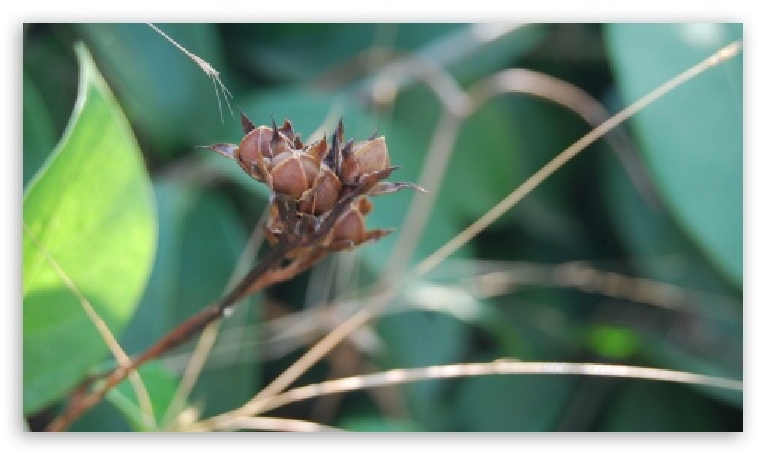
Measured from the camera, the seed pod at pixel (293, 173) is 7.2 in away.
Between point (180, 26) and the green leaf at pixel (83, 242), the one more in the foreground is the green leaf at pixel (83, 242).
The plant stem at pixel (177, 335) has a depth from the camera of 8.0 in.
Measured from the camera, point (645, 388) is 11.3 in away.
The camera sees the blurred branch at pixel (451, 374) at a depth of 9.0 in.
